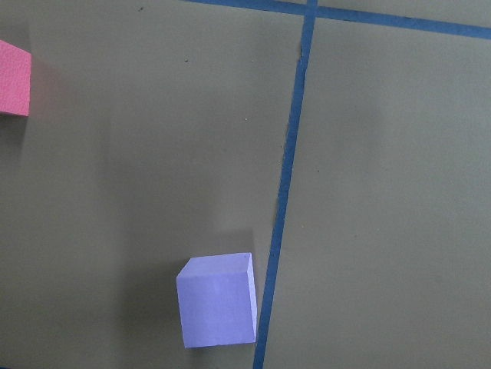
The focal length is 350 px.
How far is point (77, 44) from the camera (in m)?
0.34
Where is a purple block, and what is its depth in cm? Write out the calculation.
Position in the image: (215, 284)
Endpoints: (212, 256), (221, 344)
Span in pixels = √((221 − 212)² + (344 − 256)²) = 88 px
True span ≈ 7.8 cm
Depth = focal length × true span ÷ span in pixels = 350 × 7.8 ÷ 88 = 31.0 cm
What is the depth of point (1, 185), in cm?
35.2
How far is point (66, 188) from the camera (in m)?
0.35
